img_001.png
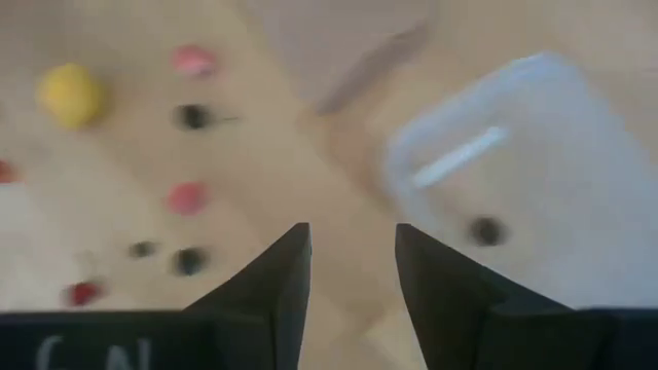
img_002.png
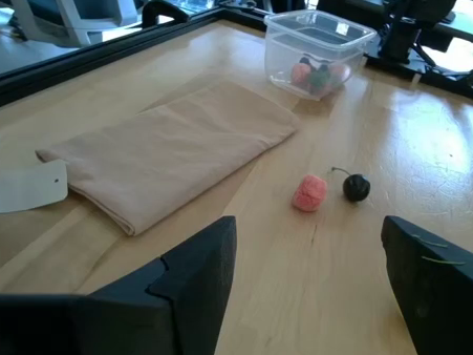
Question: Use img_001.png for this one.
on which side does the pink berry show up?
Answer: left

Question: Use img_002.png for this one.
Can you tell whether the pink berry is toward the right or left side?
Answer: right

